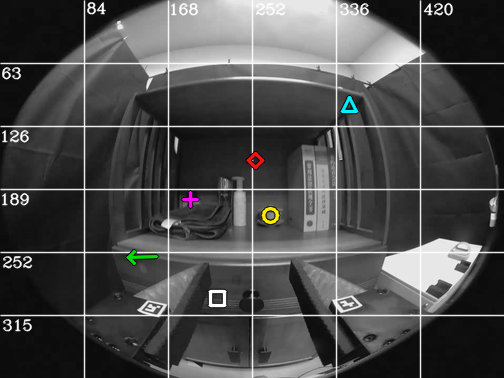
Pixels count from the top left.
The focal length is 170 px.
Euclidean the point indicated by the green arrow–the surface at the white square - 0.185 meters
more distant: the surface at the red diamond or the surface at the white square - The surface at the red diamond
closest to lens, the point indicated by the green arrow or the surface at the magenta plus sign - The point indicated by the green arrow
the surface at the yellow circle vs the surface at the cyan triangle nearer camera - The surface at the cyan triangle
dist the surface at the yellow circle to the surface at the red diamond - 0.248 meters
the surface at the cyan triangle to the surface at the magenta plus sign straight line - 0.607 meters
